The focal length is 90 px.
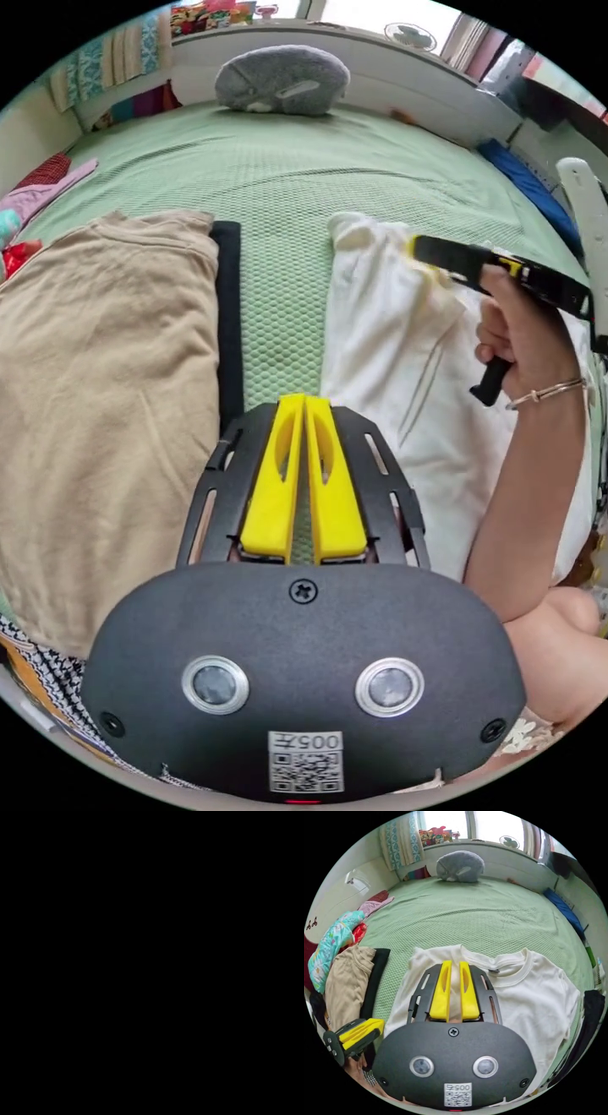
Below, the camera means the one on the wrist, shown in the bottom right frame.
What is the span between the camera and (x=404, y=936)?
23.9 centimetres

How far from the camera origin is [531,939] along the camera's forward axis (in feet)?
0.67

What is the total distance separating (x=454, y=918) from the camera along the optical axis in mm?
262

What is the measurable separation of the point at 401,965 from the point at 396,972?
0.074ft

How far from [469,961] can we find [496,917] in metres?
0.21

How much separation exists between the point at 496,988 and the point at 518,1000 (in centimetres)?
5.0

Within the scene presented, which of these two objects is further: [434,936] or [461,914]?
[461,914]

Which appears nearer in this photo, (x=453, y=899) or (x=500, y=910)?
(x=500, y=910)

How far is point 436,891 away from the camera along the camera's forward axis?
43.1 cm

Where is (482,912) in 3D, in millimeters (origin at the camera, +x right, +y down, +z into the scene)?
(92, -184, 278)

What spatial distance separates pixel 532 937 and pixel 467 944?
21.4cm

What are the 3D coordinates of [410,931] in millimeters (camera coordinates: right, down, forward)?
(-148, -100, 245)

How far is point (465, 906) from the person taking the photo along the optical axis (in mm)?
302

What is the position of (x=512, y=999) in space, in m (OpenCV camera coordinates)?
(0.104, 0.067, 0.139)

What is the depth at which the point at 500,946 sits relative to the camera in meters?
0.20

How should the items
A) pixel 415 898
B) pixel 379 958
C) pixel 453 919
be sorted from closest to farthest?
pixel 379 958 → pixel 453 919 → pixel 415 898

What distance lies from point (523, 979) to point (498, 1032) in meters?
0.16

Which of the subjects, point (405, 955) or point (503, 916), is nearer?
point (405, 955)

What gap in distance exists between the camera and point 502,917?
27.0cm

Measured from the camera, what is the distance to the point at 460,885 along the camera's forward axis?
0.47 meters

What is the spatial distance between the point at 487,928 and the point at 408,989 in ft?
0.82

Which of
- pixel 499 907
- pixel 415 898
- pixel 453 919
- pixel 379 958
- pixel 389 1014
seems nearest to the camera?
pixel 389 1014

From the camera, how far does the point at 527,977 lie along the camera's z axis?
15.5 centimetres
